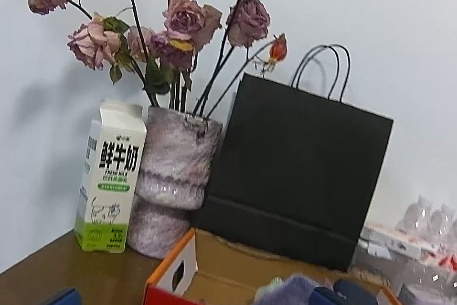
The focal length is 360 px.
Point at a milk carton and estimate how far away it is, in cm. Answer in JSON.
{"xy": [119, 133], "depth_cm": 50.9}
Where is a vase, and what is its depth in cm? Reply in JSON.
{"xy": [179, 146], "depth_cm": 53.4}
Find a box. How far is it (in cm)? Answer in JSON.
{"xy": [206, 273], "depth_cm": 56.1}
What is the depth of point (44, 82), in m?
0.677
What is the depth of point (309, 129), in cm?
52.0
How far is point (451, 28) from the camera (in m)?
0.532
